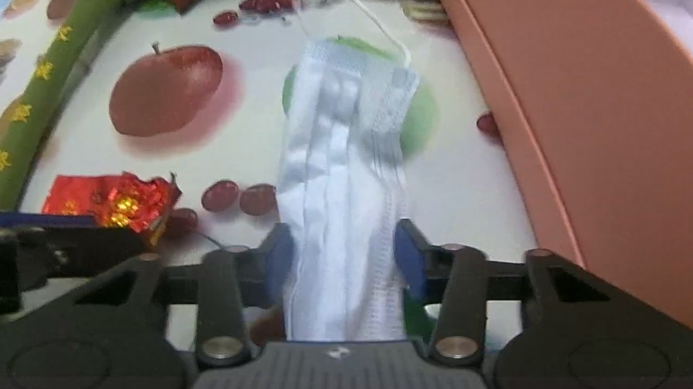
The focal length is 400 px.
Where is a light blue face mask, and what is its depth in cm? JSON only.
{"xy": [345, 192], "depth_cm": 15.7}
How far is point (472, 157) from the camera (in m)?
0.204
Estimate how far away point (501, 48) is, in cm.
20.1
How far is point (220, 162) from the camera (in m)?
0.207
